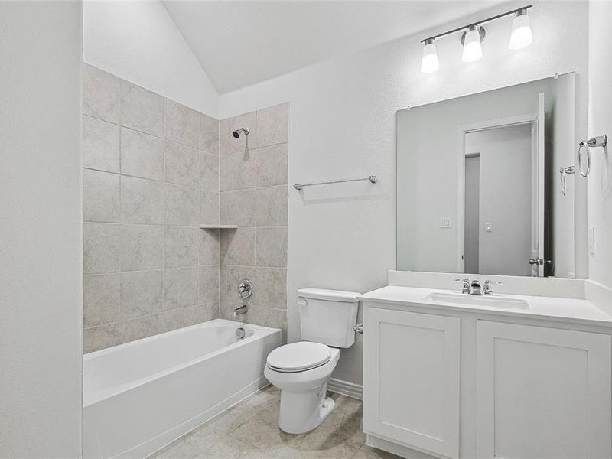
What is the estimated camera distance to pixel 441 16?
83.7 inches

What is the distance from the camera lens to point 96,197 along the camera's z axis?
2.23 meters

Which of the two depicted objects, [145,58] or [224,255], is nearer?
[145,58]

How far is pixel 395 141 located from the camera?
233 centimetres

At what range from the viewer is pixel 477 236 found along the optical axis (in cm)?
204

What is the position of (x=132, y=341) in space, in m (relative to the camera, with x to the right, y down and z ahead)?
(-1.20, 0.78, 2.43)

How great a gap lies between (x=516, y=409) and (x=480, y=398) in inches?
5.2

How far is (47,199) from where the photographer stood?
0.75 m

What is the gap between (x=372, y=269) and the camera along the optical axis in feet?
7.85

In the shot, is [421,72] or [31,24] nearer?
[31,24]

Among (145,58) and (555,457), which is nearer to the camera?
(555,457)

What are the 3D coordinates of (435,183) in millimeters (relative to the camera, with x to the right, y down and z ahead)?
(803, -287, 2184)

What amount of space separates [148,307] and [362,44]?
239cm

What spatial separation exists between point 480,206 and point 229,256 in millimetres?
2011

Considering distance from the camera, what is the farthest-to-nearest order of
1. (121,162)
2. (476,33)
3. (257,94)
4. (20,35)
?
(257,94), (121,162), (476,33), (20,35)

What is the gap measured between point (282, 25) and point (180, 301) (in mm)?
2197

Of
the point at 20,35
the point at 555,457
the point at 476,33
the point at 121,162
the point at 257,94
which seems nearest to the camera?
the point at 20,35

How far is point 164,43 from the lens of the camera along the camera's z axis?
8.80 ft

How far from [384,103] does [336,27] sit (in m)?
0.62

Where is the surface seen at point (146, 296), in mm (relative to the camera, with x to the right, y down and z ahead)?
(-1148, 482, 2525)

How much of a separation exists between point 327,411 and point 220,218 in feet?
5.90

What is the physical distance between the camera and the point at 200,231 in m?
2.96

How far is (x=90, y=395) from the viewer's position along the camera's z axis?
1716 millimetres
